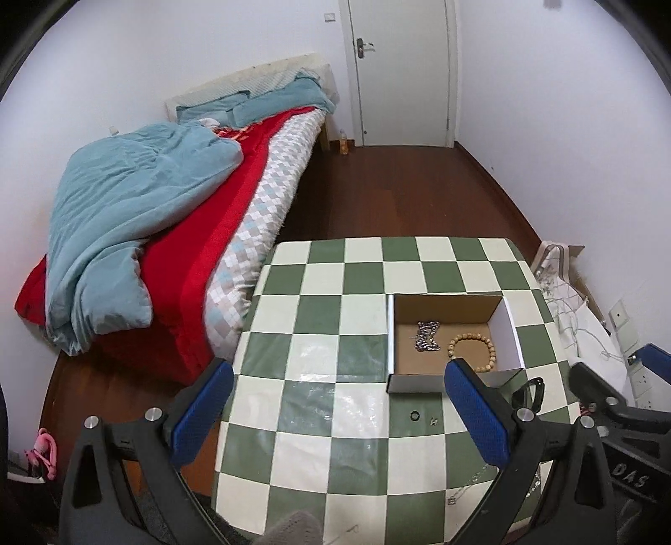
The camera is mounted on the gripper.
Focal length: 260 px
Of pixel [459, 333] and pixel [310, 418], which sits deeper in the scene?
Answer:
pixel [459, 333]
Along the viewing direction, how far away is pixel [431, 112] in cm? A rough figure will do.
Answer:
182 centimeters
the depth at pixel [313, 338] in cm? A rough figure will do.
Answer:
40 centimeters
